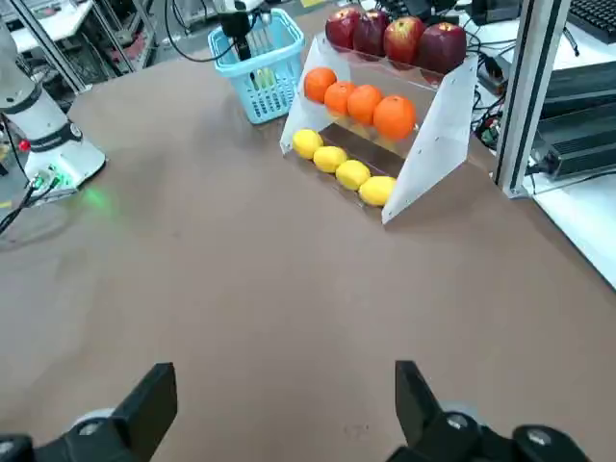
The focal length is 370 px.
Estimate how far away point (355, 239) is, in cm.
68.2
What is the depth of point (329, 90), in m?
0.776
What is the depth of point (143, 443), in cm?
11.4
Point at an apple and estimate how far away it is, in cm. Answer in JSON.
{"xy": [341, 24], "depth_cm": 72.8}
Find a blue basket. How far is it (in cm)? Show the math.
Position in the image: (264, 79)
Endpoints: (240, 99), (304, 35)
Apparent span = √((304 - 240)² + (99 - 35)²) = 91 px
Actual span ≈ 21.9 cm
Depth = focal length · actual span / apparent span = 370 · 21.9 / 91 = 89.0 cm
